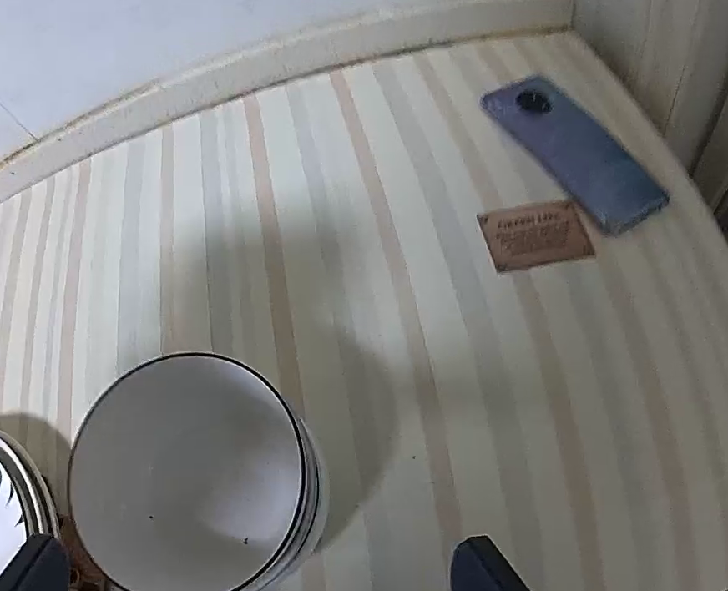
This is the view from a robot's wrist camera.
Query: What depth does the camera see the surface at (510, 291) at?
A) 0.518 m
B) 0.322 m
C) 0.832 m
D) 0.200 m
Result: B
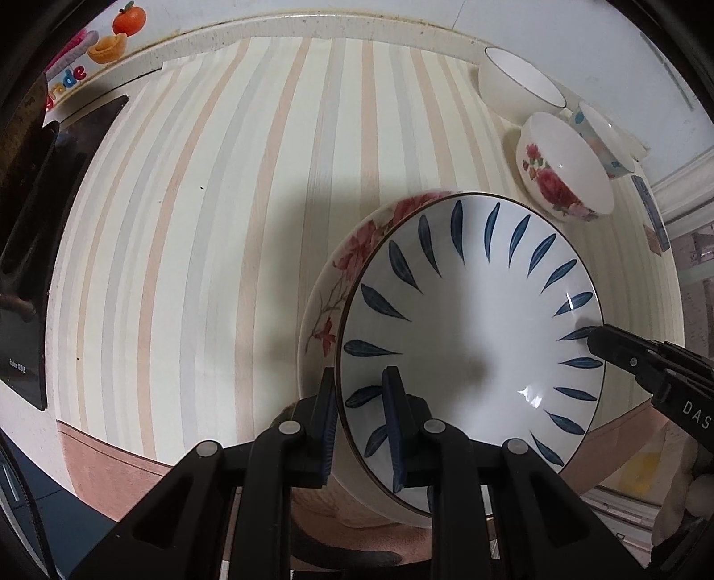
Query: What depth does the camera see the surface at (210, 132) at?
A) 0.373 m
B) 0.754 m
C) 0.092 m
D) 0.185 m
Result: D
